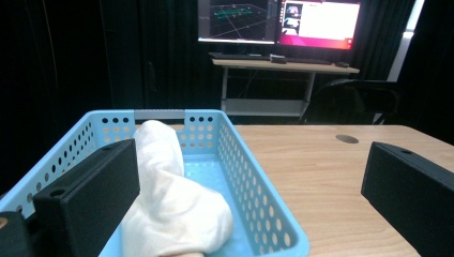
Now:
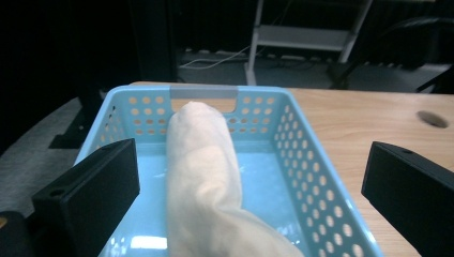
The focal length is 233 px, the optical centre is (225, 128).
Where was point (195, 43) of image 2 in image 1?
hidden
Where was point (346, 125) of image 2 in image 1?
[279, 144]
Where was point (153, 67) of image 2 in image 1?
hidden
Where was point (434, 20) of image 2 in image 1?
[348, 81]
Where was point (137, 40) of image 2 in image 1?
hidden
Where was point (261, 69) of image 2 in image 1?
hidden
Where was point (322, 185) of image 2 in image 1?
[239, 157]
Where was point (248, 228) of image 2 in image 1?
[182, 179]
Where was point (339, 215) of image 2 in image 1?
[247, 168]
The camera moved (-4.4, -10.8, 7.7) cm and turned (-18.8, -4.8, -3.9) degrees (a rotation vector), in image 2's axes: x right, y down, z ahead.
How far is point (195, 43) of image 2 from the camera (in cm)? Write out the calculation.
In image 1: hidden, so can't triangulate
Depth ~ 201.3 cm
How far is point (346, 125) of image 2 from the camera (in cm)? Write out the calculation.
In image 1: (279, 144)
Lens distortion: small
With the camera's turn undone = (279, 144) rotated by (18.8, 4.8, 3.9) degrees = (304, 70)
Parallax in y = 70 - 125 = -55 px
Pixels from centre = 70 - 128 = -58 px
Depth = (focal length * move down - pixels from centre * move ahead) / parallax = (233 * (-10.8) - (-58) * 7.7) / (-55) = (-2516.4 - (-446.6)) / (-55) = -2069.8 / (-55) = 37.6 cm
